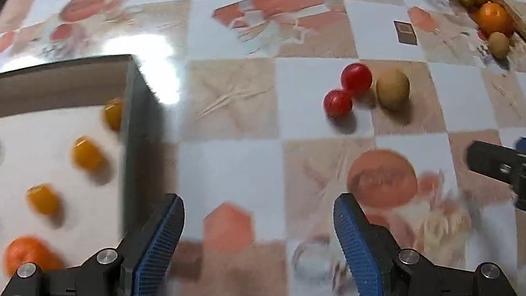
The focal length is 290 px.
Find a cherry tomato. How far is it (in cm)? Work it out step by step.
Position in the image: (354, 77)
Endpoints: (343, 69), (370, 87)
Apparent size = √((370 - 343)² + (87 - 69)²) = 32 px
Actual size ≈ 2.2 cm
Distance from the camera = focal length × actual size / apparent size = 290 × 2.2 / 32 = 19.9 cm
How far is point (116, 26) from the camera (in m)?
0.221
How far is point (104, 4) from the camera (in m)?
0.232
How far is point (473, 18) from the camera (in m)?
0.245
